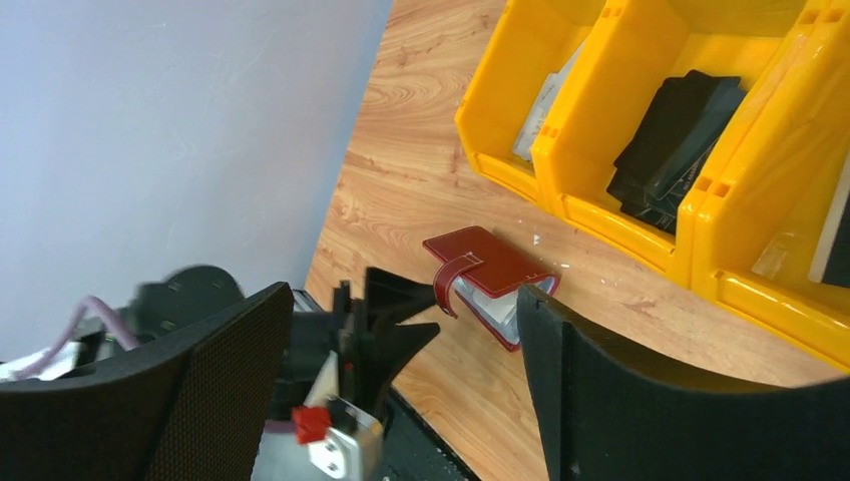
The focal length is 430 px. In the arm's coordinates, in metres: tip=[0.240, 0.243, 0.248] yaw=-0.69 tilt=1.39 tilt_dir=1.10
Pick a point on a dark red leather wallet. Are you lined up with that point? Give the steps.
Dark red leather wallet: at (488, 268)
Where the gripper would land if lowered straight down: (681, 359)
Gap right in the image ≈ -0.111 m
Gap up in the image ≈ 0.082 m
Image right, in the arm's axes = (cos(yaw), sin(yaw)) = (cos(-0.69), sin(-0.69)) = (0.771, -0.637)
Image up, in the arm's axes = (-sin(yaw), cos(yaw)) = (0.637, 0.771)
Move = gap right * image right + gap up * image up = -0.111 * (0.771, -0.637) + 0.082 * (0.637, 0.771) = (-0.033, 0.134) m
Target = tip + move = (0.240, 0.243) + (-0.033, 0.134) = (0.207, 0.377) m
Length of the move = sqrt((-0.033)^2 + 0.134^2) = 0.138 m
Lined up (within 0.02 m)? 0.138 >= 0.02, so no
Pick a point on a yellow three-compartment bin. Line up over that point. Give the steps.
Yellow three-compartment bin: at (730, 239)
Where the gripper would land if lowered straight down: (681, 359)
Gap right in the image ≈ 0.059 m
Gap up in the image ≈ 0.049 m
Image right, in the arm's axes = (cos(yaw), sin(yaw)) = (cos(-0.69), sin(-0.69)) = (0.771, -0.637)
Image up, in the arm's axes = (-sin(yaw), cos(yaw)) = (0.637, 0.771)
Move = gap right * image right + gap up * image up = 0.059 * (0.771, -0.637) + 0.049 * (0.637, 0.771) = (0.077, 0.000) m
Target = tip + move = (0.240, 0.243) + (0.077, 0.000) = (0.317, 0.243) m
Length of the move = sqrt(0.077^2 + 0.000^2) = 0.077 m
Lined up to begin with (within 0.02 m)? 0.077 >= 0.02, so no
